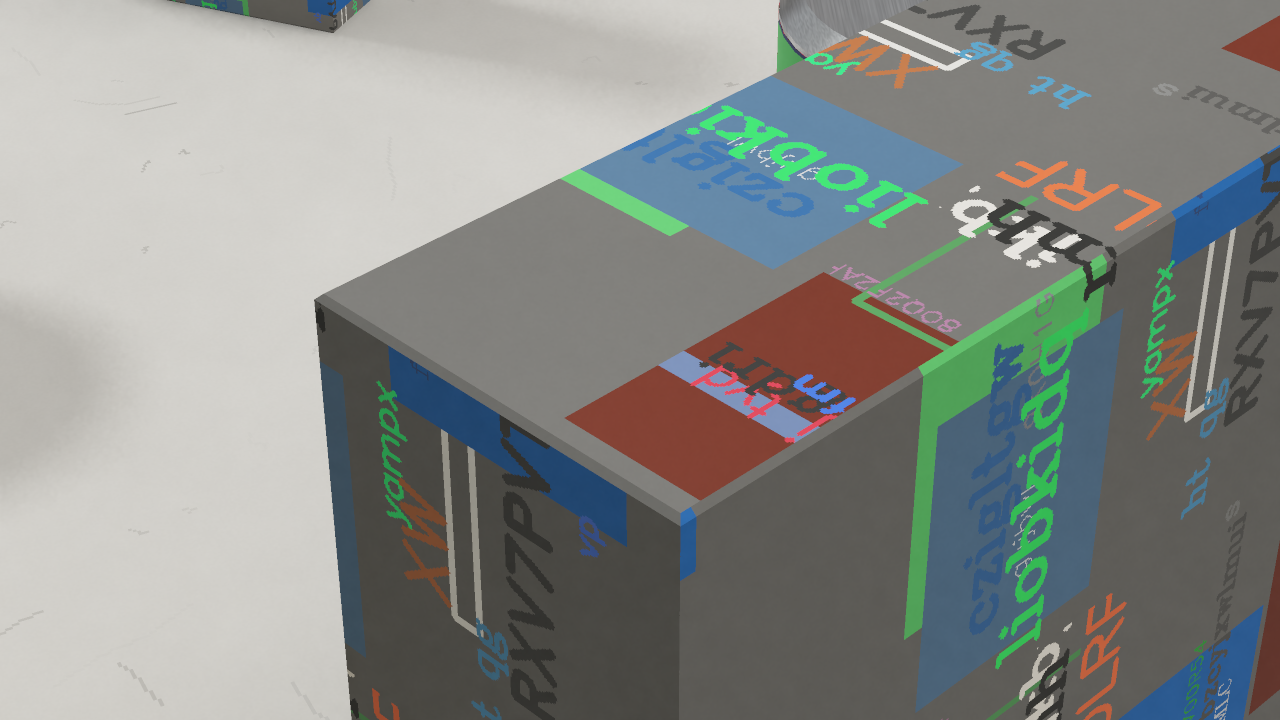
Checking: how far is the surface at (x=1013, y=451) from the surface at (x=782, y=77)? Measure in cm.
6.2 cm.
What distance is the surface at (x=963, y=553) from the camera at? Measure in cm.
29.5 cm.
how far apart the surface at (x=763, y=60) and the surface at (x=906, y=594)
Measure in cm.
40.8 cm.
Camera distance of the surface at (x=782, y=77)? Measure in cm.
32.7 cm.
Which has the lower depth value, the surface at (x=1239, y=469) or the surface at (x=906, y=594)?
The surface at (x=906, y=594).
